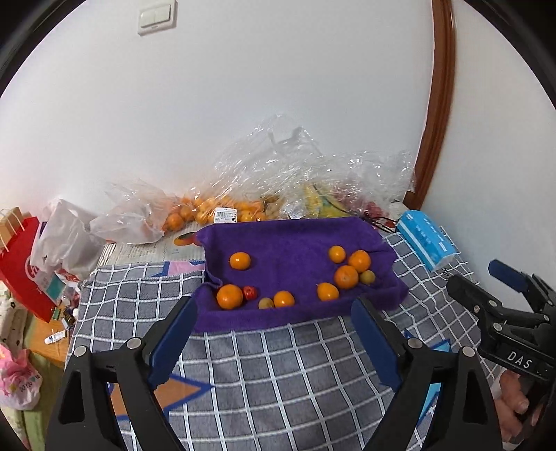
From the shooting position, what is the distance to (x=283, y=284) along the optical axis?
1.190 feet

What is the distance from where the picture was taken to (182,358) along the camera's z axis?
0.25m

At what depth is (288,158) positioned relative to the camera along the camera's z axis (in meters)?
0.47

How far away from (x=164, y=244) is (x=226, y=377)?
1.020 feet

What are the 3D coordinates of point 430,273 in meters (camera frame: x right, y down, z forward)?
(0.352, 0.072, 0.387)

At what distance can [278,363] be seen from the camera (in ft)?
0.86

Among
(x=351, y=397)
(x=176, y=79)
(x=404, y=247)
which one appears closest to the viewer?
(x=351, y=397)

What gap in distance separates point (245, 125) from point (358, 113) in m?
0.30

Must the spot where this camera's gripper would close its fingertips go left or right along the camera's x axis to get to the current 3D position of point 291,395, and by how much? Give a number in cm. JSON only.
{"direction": "right", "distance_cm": 2.2}

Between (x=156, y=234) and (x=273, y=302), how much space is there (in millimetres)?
246

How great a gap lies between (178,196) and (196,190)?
72 millimetres

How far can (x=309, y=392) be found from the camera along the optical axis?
0.23 meters

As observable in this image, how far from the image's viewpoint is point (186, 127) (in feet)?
1.33

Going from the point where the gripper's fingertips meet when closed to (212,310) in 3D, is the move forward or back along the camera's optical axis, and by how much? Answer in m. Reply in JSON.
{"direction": "forward", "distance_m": 0.155}

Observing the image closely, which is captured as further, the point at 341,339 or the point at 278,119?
the point at 278,119

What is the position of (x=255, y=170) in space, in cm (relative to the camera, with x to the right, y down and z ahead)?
(-4.2, -16.0, 46.7)

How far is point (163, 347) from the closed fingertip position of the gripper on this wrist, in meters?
0.08

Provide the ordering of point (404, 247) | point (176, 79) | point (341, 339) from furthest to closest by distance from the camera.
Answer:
point (404, 247) > point (176, 79) > point (341, 339)

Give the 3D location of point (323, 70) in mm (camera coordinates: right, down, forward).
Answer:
(116, -405, 376)

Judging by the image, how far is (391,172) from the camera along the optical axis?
52.1cm

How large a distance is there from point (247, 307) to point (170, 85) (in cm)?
48.0

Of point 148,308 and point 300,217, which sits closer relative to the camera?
point 148,308

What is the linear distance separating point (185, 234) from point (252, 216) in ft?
0.52

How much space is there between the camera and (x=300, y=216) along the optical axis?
0.48m

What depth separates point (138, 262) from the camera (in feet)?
1.24

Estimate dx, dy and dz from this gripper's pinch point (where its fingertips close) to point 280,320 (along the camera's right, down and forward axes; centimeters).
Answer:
(0.9, 8.2, 16.9)
